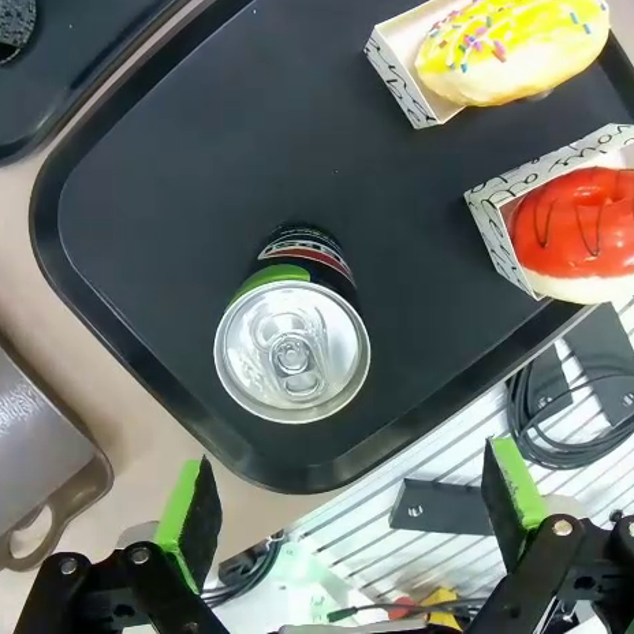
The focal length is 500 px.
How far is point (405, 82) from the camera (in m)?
0.191
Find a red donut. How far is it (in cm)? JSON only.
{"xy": [597, 234], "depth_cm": 18.6}
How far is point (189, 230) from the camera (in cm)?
24.5
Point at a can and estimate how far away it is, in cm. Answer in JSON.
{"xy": [293, 346], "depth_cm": 15.1}
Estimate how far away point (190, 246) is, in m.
0.248
